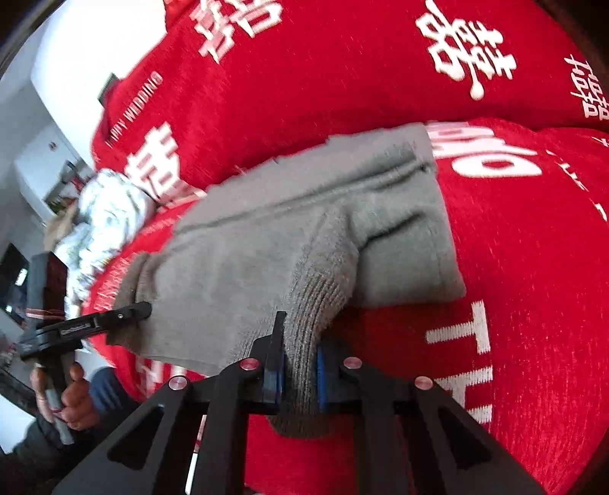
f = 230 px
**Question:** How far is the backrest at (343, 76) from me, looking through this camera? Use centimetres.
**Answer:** 30.2 centimetres

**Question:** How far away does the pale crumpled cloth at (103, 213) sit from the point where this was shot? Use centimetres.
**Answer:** 60.9 centimetres

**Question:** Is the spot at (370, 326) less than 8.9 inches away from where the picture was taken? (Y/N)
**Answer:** Y

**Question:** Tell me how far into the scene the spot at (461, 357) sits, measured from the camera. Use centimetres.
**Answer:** 9.5 centimetres

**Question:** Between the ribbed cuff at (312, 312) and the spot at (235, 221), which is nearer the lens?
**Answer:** the ribbed cuff at (312, 312)

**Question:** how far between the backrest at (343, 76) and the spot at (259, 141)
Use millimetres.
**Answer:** 221 millimetres

